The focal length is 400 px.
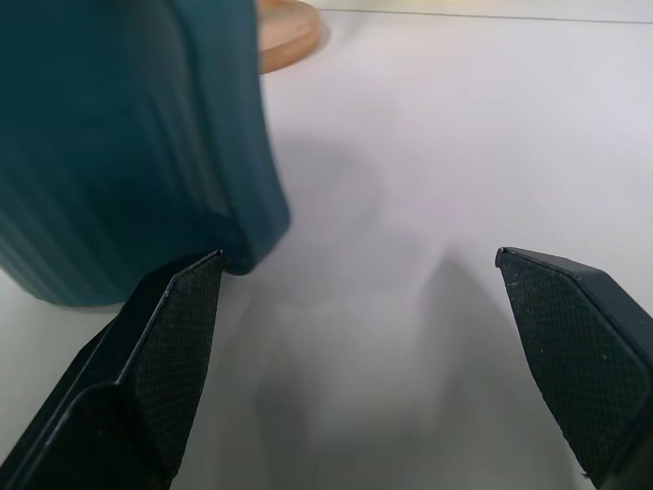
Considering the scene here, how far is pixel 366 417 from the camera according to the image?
0.284 ft

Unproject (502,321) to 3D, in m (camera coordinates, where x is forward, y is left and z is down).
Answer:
(0.100, -0.045, 0.019)

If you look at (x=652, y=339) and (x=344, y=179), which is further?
(x=344, y=179)

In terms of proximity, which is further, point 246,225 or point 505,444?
point 246,225

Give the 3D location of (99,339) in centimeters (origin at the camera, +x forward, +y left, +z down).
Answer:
(6.1, 3.4, 1.4)

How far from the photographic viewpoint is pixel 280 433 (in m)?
0.085

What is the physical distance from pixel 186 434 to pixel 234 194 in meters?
0.052

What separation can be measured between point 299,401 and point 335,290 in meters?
0.032

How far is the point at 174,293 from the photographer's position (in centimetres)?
7.0

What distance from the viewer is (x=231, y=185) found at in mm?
93

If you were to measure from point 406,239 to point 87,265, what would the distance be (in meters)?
0.087

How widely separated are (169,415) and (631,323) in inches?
2.90

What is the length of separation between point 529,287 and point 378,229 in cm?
5.2

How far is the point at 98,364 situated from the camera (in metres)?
0.057

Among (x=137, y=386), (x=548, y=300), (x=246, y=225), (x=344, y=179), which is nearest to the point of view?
(x=137, y=386)

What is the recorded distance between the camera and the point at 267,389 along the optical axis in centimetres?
9.2

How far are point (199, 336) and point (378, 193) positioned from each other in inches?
3.27

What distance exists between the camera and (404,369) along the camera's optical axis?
0.094 meters

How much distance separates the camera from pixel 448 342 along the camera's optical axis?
0.098 meters

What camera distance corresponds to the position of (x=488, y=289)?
0.355ft

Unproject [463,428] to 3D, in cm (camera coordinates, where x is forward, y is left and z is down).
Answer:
(8.1, -2.9, 3.7)

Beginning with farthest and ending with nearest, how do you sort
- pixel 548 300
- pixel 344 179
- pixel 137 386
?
pixel 344 179 → pixel 548 300 → pixel 137 386

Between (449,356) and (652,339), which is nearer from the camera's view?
(652,339)
